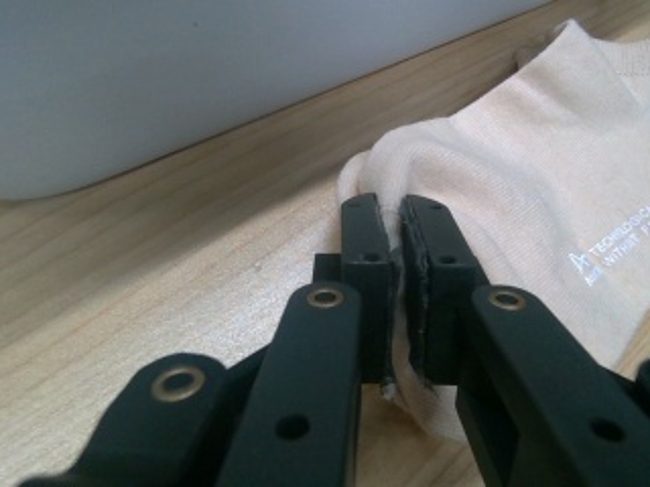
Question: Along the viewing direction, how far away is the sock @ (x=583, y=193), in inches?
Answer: The camera is 5.2 inches from the sock @ (x=583, y=193).

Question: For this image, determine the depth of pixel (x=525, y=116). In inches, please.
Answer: Roughly 5.7 inches.

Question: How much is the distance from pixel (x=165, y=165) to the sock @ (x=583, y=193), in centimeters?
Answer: About 12.9 centimeters, straight-line.

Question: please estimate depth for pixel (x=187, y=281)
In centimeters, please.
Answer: The depth is 12.1 centimeters.

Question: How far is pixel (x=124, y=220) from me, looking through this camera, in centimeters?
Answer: The camera is 12.8 centimeters from pixel (x=124, y=220).

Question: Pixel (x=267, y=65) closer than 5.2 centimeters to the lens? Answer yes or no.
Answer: no

